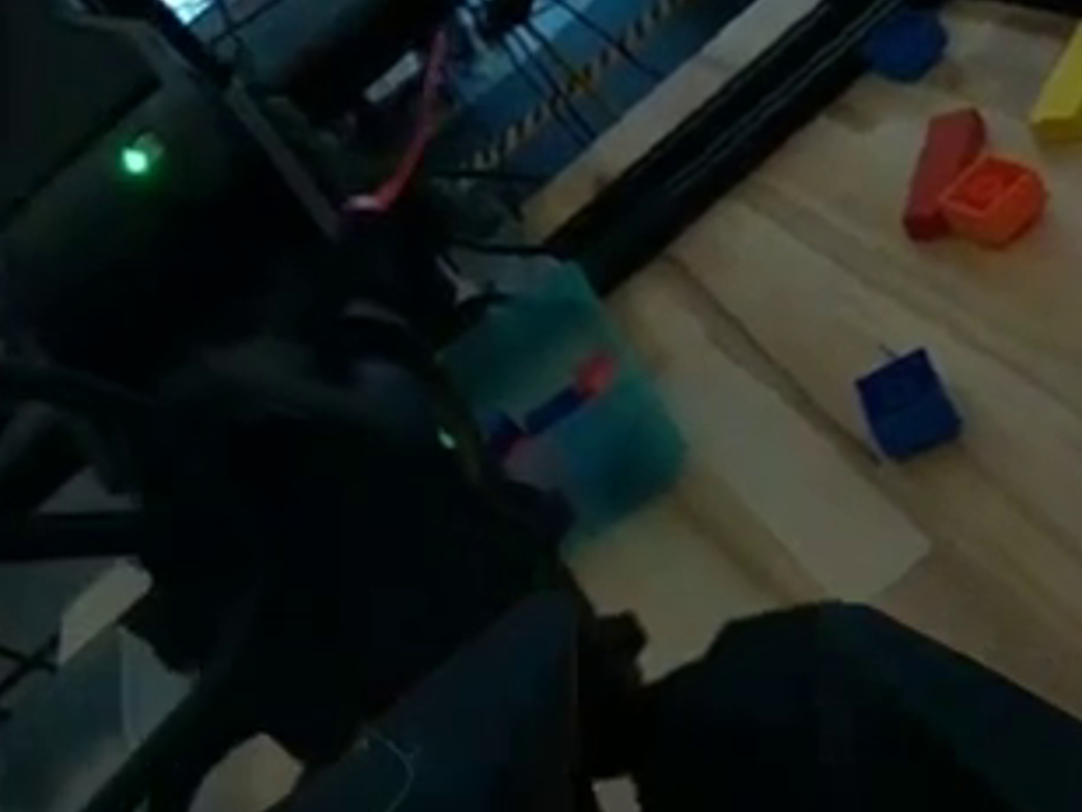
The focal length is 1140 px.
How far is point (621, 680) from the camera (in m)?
0.303
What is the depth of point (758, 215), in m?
0.637
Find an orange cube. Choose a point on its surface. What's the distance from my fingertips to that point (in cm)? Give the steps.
Where the fingertips would meet: at (711, 640), depth ≈ 10.9 cm
Orange cube: at (992, 201), depth ≈ 49.3 cm
Ahead = object depth − fingertip depth = 49.3 − 10.9 = 38.4 cm
Right of the fingertips ≈ 16.0 cm
Down from the fingertips ≈ -12.5 cm
Total distance = √(ahead² + right² + down²) = √(38.4² + 16.0² + (-12.5)²) = 43.4 cm
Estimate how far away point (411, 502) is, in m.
0.205
